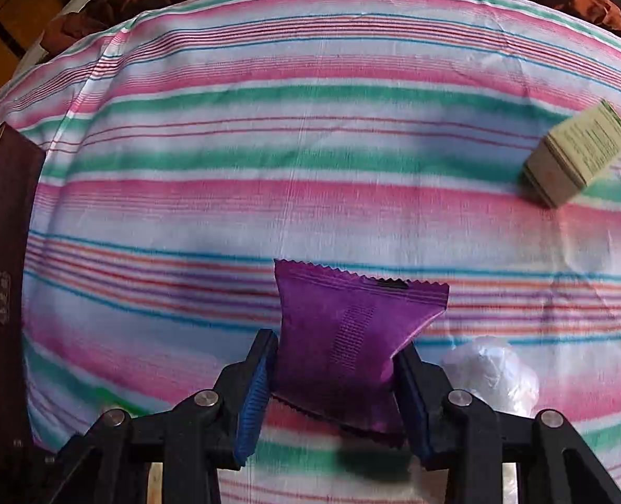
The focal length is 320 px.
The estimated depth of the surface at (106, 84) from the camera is 0.195 m.
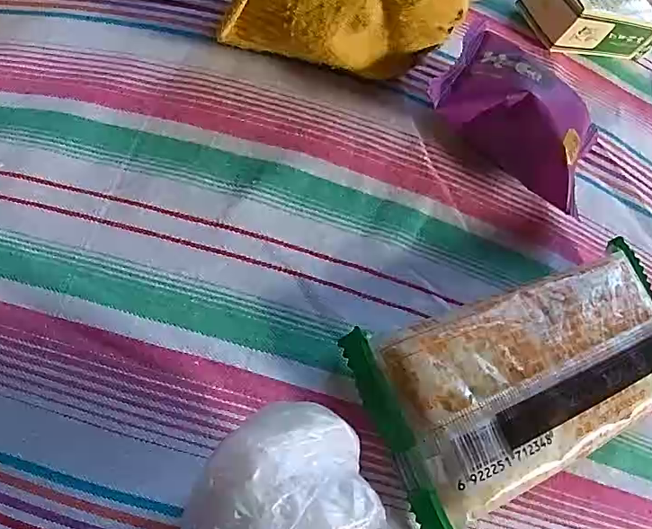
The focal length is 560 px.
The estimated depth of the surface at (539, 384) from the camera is 0.134 m.
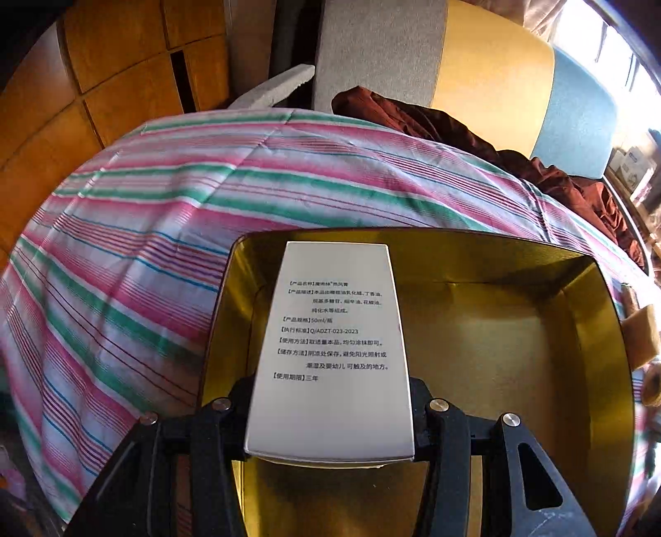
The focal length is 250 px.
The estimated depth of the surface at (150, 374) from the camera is 0.133 m.
